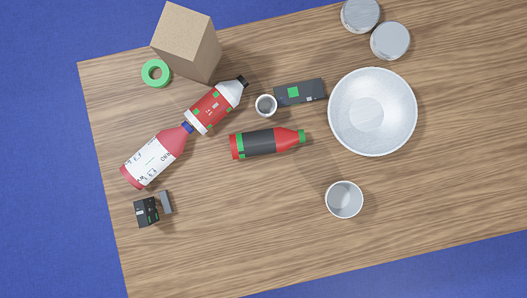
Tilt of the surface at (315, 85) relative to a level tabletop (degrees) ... 0
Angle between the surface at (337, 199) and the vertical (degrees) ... 90
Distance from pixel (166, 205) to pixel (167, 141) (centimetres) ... 15
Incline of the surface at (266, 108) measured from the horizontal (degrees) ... 0
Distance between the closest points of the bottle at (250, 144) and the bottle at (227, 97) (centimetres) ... 4
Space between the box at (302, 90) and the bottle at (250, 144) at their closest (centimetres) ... 4
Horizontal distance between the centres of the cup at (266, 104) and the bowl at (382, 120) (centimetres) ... 23
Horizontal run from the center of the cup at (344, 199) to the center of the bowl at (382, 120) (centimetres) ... 20
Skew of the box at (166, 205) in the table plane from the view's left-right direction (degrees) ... 73
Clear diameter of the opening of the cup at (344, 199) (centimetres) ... 8
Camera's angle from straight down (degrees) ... 2
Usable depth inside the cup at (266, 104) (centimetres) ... 6
